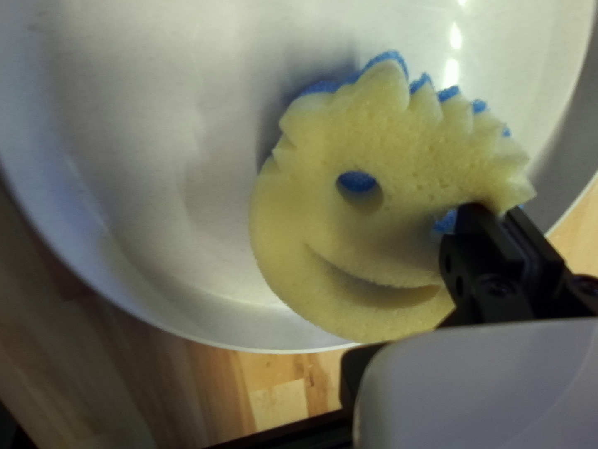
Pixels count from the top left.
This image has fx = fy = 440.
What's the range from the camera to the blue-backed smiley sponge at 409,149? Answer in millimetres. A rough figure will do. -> About 137 mm
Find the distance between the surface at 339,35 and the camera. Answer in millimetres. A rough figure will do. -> About 167 mm
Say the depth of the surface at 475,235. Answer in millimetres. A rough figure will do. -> About 137 mm
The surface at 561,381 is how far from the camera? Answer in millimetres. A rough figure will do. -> About 67 mm
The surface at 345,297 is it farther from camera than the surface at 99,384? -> No
